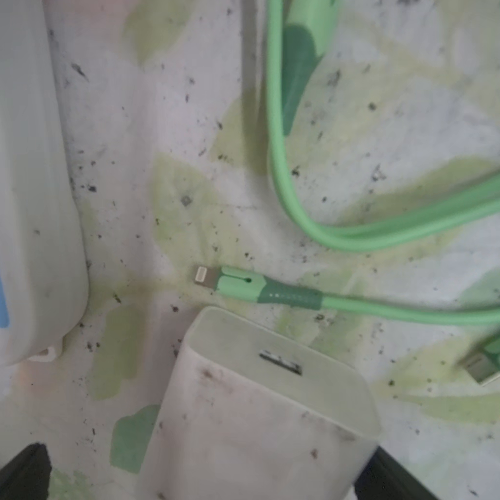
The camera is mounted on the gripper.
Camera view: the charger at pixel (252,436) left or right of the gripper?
right
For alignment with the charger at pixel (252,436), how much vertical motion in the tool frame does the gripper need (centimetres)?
1.7 up
